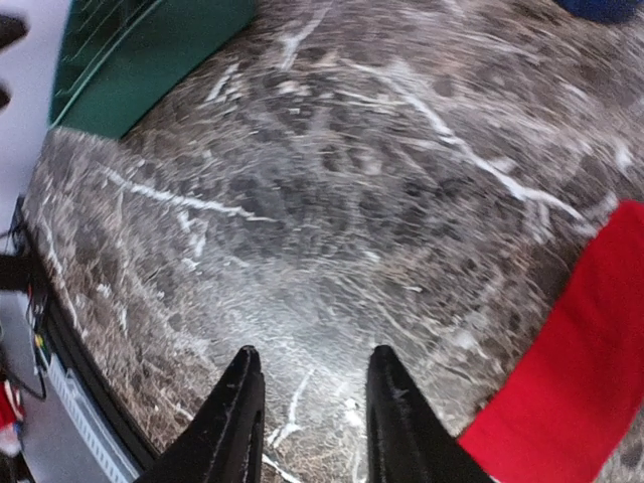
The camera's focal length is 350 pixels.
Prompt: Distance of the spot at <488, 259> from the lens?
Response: 6.5 in.

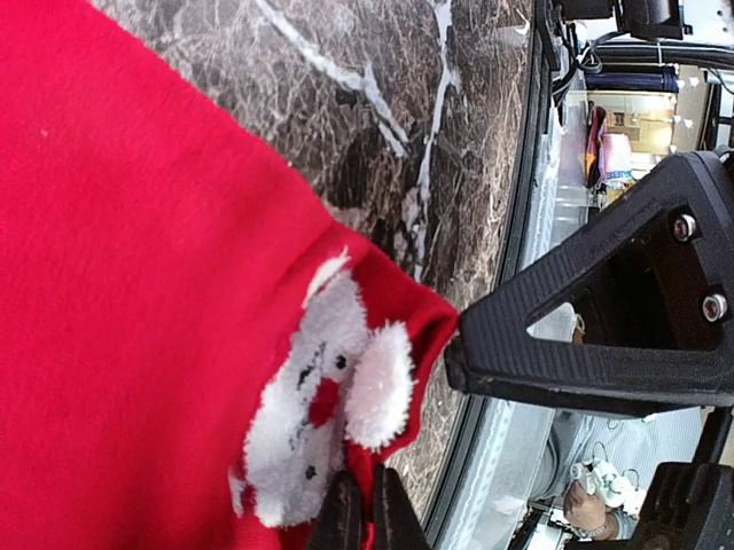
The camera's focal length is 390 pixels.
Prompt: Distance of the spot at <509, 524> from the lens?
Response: 17.4 in.

